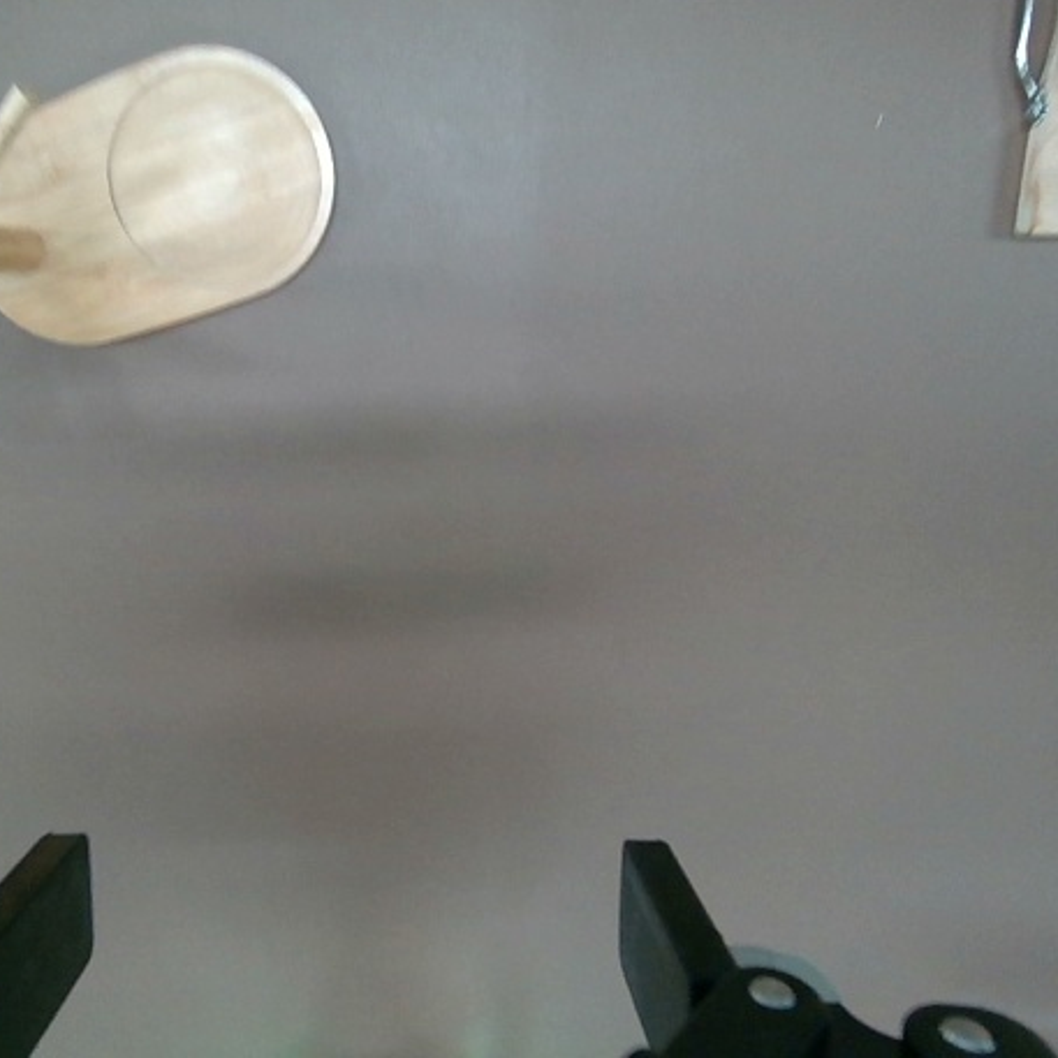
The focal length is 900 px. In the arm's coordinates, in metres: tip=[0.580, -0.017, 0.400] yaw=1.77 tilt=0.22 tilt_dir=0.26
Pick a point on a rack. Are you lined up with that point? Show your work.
Rack: at (142, 190)
Where the gripper would land: (388, 415)
Error right in the image ≈ -0.134 m
Error up in the image ≈ 0.134 m
Image right, in the arm's axes = (cos(yaw), sin(yaw)) = (cos(1.77), sin(1.77)) = (-0.198, 0.980)
Image up, in the arm's axes = (-sin(yaw), cos(yaw)) = (-0.980, -0.198)
Move = error right * image right + error up * image up = -0.134 * (-0.198, 0.980) + 0.134 * (-0.980, -0.198) = (-0.105, -0.158) m
New position = tip + move = (0.580, -0.017) + (-0.105, -0.158) = (0.475, -0.175) m
Length of the move = sqrt((-0.105)^2 + (-0.158)^2) = 0.190 m
Lined up (within 0.02 m)? 0.190 >= 0.02, so no
